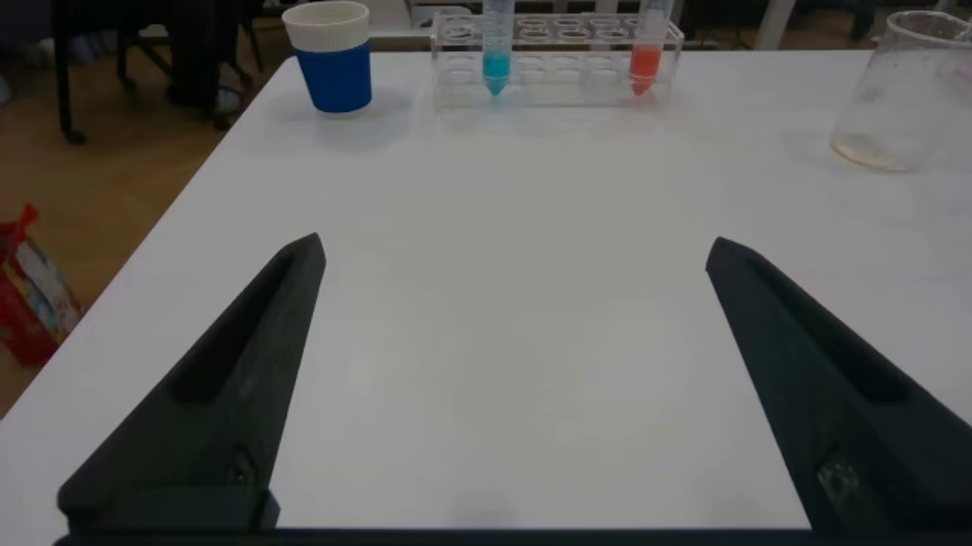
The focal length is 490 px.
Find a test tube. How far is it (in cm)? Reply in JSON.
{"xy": [653, 38], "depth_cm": 45.7}
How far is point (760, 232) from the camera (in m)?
0.354
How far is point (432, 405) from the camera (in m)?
0.254
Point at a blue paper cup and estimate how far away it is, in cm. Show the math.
Position in the image: (325, 23)
Edge pixels: (298, 59), (368, 56)
Size in pixels = √((368 − 298)² + (59 − 56)²) = 70 px
Real size ≈ 6.2 cm
Distance = focal length × real size / size in pixels = 490 × 6.2 / 70 = 43.4 cm
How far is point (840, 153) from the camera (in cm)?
43.1
